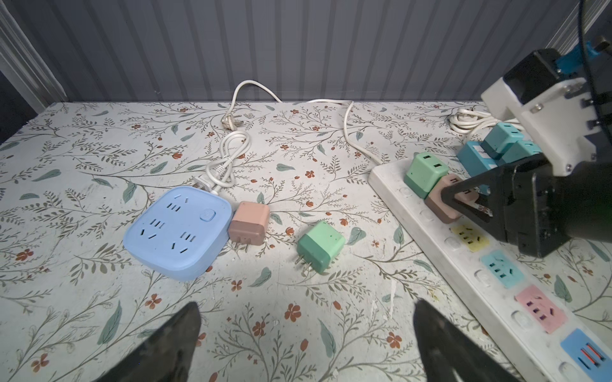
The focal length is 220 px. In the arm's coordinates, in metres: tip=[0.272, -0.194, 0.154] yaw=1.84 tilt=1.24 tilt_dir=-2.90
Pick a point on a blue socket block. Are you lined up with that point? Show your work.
Blue socket block: at (178, 228)
Where the gripper would land if lowered straight down: (293, 367)
Offset right in the image ≈ -0.136 m
Offset up in the image ≈ 0.115 m
Image right, in the arm's axes = (cos(yaw), sin(yaw)) = (cos(1.84), sin(1.84)) = (-0.266, 0.964)
Image up, in the arm's axes = (-sin(yaw), cos(yaw)) = (-0.964, -0.266)
Move = offset right × image right + offset up × image up = -0.136 × (-0.266, 0.964) + 0.115 × (-0.964, -0.266) = (-0.075, -0.162) m
Target = tip + move = (0.272, -0.194) + (-0.075, -0.162) = (0.197, -0.356) m
Distance to move = √((-0.075)² + (-0.162)²) = 0.179 m
Lined up (within 0.02 m)? 0.179 ≥ 0.02, so no
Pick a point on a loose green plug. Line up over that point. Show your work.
Loose green plug: at (319, 246)
Where the gripper would land if lowered straight down: (293, 367)
Offset right in the image ≈ 0.026 m
Offset up in the image ≈ 0.101 m
Image right, in the arm's axes = (cos(yaw), sin(yaw)) = (cos(1.84), sin(1.84)) = (-0.266, 0.964)
Image up, in the arm's axes = (-sin(yaw), cos(yaw)) = (-0.964, -0.266)
Move = offset right × image right + offset up × image up = 0.026 × (-0.266, 0.964) + 0.101 × (-0.964, -0.266) = (-0.104, -0.002) m
Target = tip + move = (0.272, -0.194) + (-0.104, -0.002) = (0.168, -0.196) m
Distance to move = √((-0.104)² + (-0.002)²) = 0.104 m
Lined up to begin with (within 0.02 m)? 0.104 ≥ 0.02, so no
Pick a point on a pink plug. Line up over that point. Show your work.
Pink plug: at (437, 202)
Where the gripper would land if lowered straight down: (293, 367)
Offset right in the image ≈ 0.176 m
Offset up in the image ≈ 0.150 m
Image right, in the arm's axes = (cos(yaw), sin(yaw)) = (cos(1.84), sin(1.84)) = (-0.266, 0.964)
Image up, in the arm's axes = (-sin(yaw), cos(yaw)) = (-0.964, -0.266)
Move = offset right × image right + offset up × image up = 0.176 × (-0.266, 0.964) + 0.150 × (-0.964, -0.266) = (-0.191, 0.130) m
Target = tip + move = (0.272, -0.194) + (-0.191, 0.130) = (0.081, -0.064) m
Distance to move = √((-0.191)² + 0.130²) = 0.231 m
Lined up to begin with (within 0.02 m)? 0.231 ≥ 0.02, so no
